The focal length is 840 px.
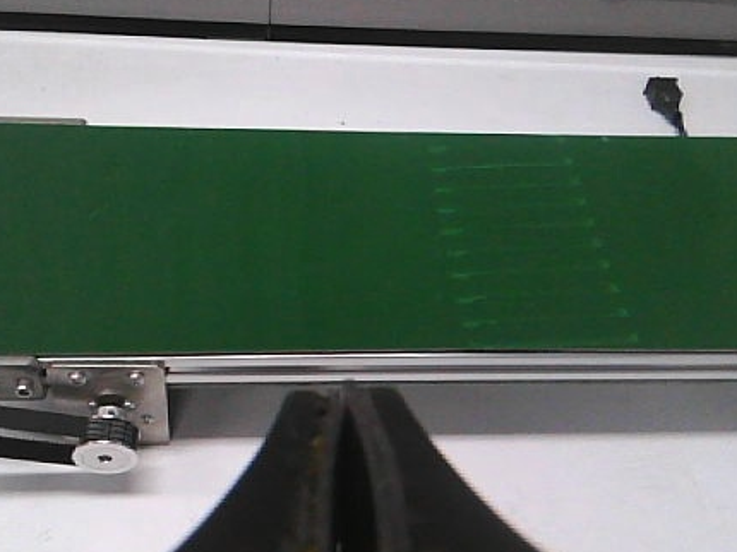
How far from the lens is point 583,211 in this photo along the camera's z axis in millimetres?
439

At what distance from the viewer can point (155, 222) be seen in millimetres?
406

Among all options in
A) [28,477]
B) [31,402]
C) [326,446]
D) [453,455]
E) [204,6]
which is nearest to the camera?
[326,446]

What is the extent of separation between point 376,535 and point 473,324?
0.992ft

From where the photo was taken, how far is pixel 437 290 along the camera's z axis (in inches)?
15.56

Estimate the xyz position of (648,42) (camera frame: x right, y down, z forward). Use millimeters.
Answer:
(218, -182, 662)

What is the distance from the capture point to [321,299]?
386mm

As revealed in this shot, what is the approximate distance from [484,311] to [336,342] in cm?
7.1

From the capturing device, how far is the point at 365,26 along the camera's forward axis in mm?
633

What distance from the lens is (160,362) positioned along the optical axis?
0.359 m

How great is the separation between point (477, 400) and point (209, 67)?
1.030ft

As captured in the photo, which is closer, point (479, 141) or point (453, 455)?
point (453, 455)

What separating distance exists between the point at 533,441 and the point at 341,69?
31.3 centimetres

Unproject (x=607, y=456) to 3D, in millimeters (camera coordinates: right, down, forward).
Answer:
(120, 90, 431)

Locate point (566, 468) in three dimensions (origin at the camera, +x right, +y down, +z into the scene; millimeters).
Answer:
(97, 95, 423)

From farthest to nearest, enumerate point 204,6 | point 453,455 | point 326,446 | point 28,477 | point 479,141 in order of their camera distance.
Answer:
1. point 204,6
2. point 479,141
3. point 453,455
4. point 28,477
5. point 326,446

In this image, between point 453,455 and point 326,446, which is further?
point 453,455

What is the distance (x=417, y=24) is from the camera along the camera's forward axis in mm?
634

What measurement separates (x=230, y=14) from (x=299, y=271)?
0.301 metres

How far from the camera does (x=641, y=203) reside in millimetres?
447

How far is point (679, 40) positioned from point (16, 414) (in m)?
0.556

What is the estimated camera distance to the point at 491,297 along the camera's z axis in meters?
0.396

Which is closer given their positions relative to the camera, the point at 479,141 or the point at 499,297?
the point at 499,297
